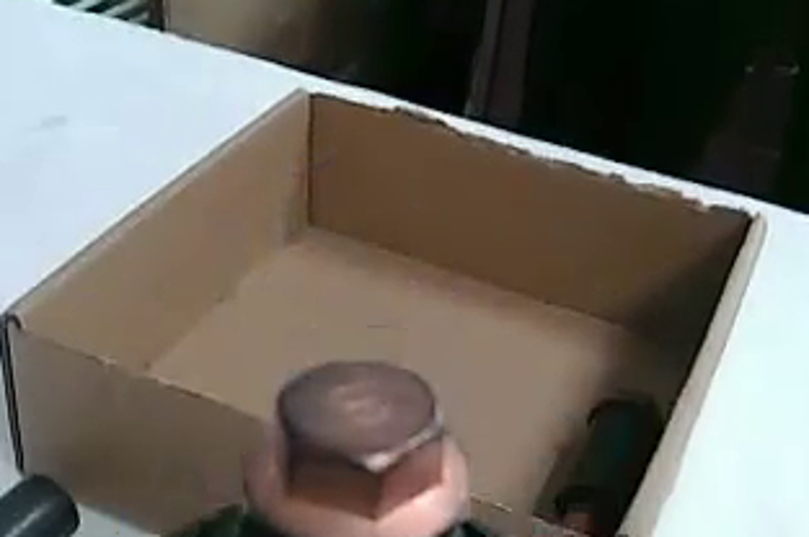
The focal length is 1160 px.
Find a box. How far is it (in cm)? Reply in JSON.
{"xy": [96, 396], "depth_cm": 26.6}
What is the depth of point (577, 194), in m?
0.359
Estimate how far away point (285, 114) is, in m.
0.371
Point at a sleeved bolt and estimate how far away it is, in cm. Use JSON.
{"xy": [357, 442], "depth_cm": 11.1}
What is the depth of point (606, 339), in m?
0.377
